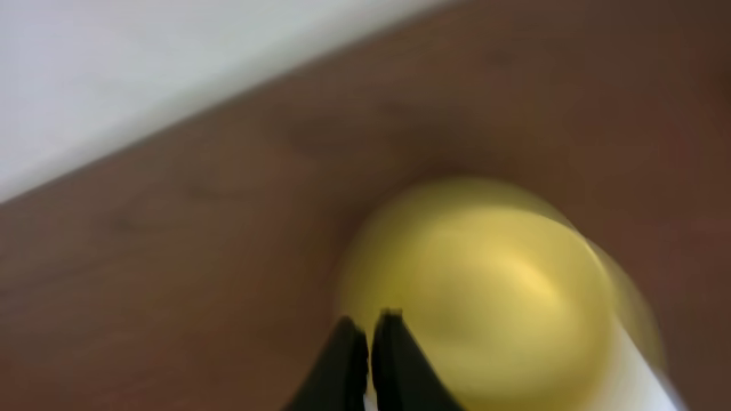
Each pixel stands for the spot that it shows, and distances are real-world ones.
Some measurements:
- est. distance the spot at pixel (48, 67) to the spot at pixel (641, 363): 0.497 m
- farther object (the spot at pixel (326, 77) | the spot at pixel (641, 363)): the spot at pixel (326, 77)
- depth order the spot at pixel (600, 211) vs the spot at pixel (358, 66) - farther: the spot at pixel (358, 66)
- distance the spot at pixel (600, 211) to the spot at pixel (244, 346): 0.265 m
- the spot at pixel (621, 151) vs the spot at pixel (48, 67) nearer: the spot at pixel (621, 151)
